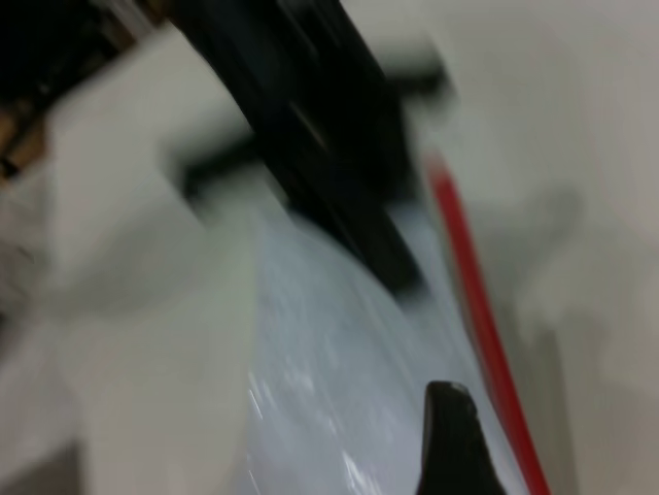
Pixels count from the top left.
The surface at (587, 41) is it farther from camera than the surface at (389, 43)? (Y/N) -> N
Is the surface at (624, 289) or the surface at (635, 51) the nearer one? -> The surface at (624, 289) is closer to the camera.
Range to the surface at (149, 162) (metres)? A rough figure will do. -> The depth is 0.67 meters.
depth check: the bag at (330, 371) vs the surface at (573, 480), which is farther -> The bag at (330, 371).
Please compute the straight-line distance between the surface at (587, 41) and the bag at (330, 371). Report lengths in metres. A rough figure will do. -> It comes to 0.31 meters.
